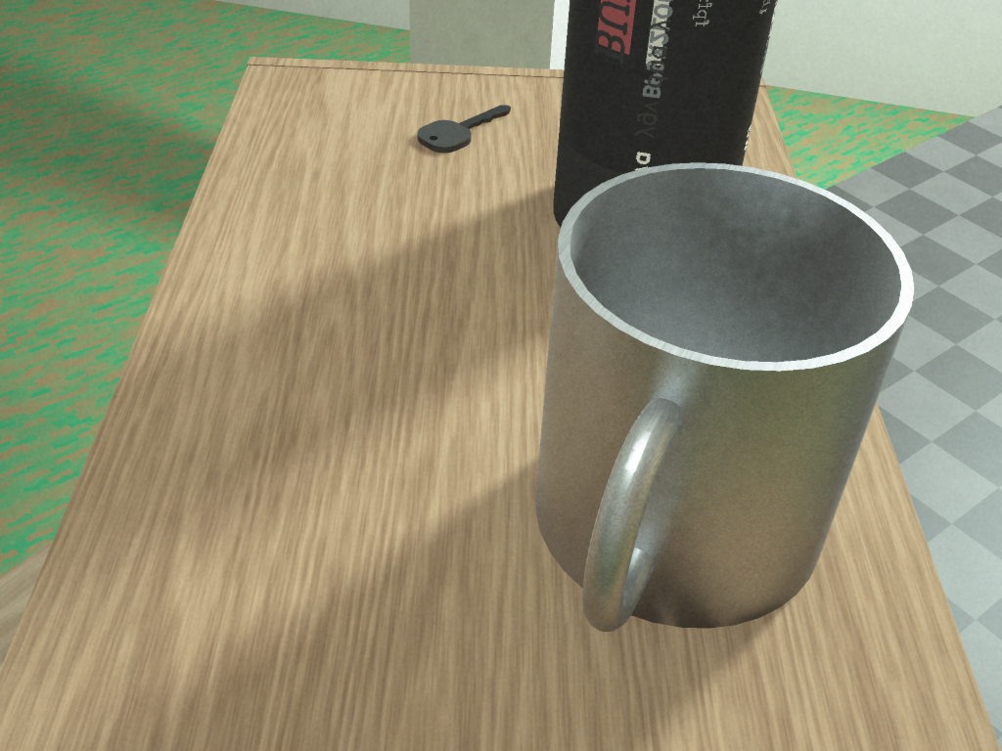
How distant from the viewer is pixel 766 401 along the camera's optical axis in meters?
0.252

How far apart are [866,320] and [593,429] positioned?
0.275 feet

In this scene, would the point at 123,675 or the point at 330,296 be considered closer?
the point at 123,675

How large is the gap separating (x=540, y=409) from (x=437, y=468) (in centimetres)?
4.5

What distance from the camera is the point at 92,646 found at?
29.9 centimetres

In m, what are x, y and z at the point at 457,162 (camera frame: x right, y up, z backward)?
(-0.020, 0.096, -0.496)

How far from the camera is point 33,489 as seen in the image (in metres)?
1.819

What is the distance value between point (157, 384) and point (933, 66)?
2.901 metres

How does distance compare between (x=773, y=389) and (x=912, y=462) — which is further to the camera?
(x=912, y=462)

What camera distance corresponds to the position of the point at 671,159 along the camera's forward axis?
1.347 ft

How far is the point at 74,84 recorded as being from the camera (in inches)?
112.84

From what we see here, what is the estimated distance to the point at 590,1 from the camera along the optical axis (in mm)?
388

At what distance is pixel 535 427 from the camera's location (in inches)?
14.56

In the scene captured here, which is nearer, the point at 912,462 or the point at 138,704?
the point at 138,704

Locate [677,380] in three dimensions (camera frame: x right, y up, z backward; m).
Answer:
(0.041, -0.001, -0.253)

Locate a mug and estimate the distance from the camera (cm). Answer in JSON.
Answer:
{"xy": [724, 417], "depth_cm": 25.6}

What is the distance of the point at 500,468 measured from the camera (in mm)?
355

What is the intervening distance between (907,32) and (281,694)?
115.57 inches
